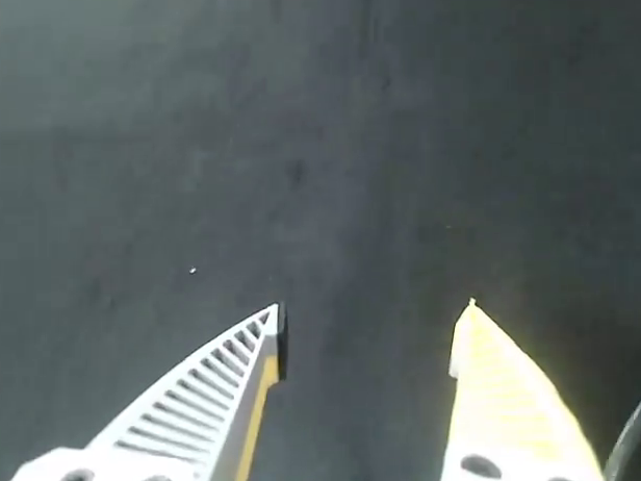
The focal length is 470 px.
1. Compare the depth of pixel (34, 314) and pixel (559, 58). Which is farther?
Pixel (34, 314)
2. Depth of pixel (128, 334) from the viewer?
About 231 mm
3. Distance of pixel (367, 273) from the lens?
About 204 mm
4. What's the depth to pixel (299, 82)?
About 252 mm
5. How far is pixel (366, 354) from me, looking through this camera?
About 192 mm
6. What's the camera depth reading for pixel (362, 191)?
About 219 mm
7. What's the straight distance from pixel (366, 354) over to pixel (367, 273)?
About 35 mm
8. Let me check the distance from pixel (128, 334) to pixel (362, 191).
About 134 mm
